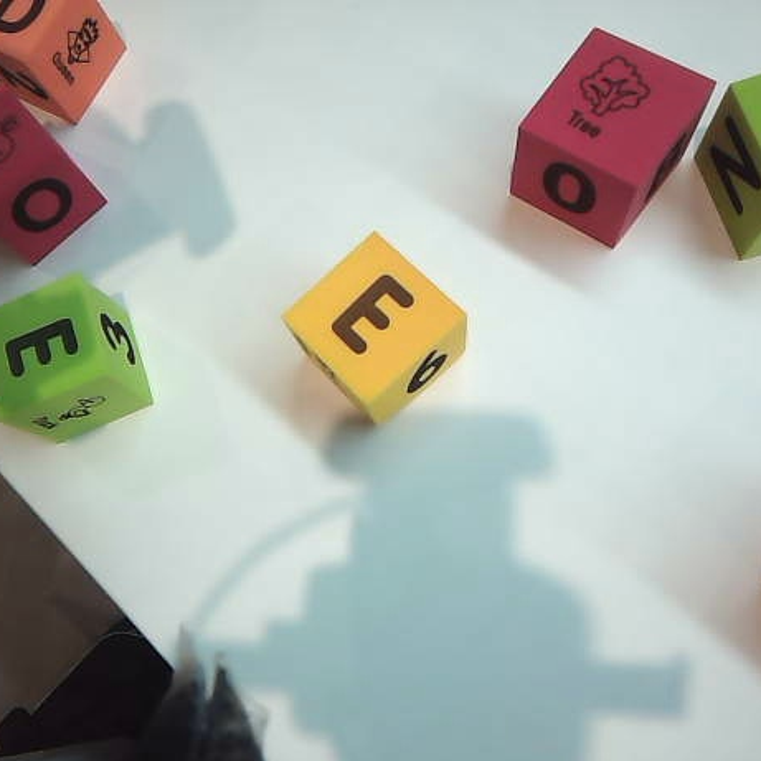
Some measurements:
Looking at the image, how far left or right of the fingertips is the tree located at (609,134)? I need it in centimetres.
12.7 centimetres right
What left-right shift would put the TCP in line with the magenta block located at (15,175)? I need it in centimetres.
11.4 centimetres left
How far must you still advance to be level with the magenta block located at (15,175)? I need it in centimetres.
27.5 centimetres
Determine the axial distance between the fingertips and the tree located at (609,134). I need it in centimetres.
22.7 centimetres
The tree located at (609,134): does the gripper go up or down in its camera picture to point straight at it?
Up
